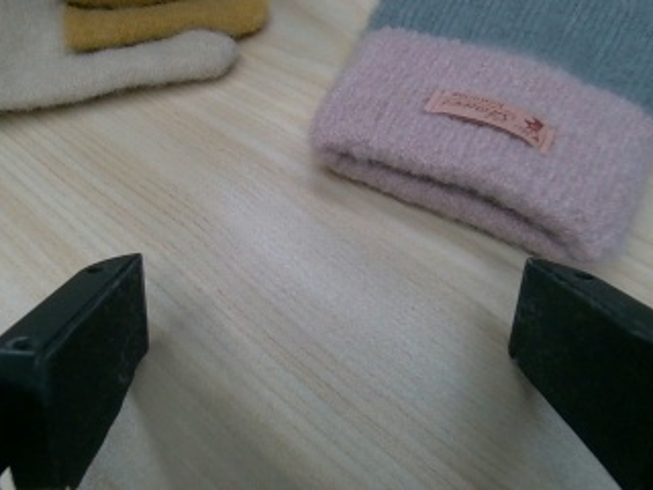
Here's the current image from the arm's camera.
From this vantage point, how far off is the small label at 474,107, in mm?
113 mm
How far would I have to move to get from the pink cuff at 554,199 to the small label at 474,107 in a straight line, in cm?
3.1 cm
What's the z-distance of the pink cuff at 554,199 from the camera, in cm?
9.9 cm
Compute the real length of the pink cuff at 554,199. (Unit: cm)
7.9 cm
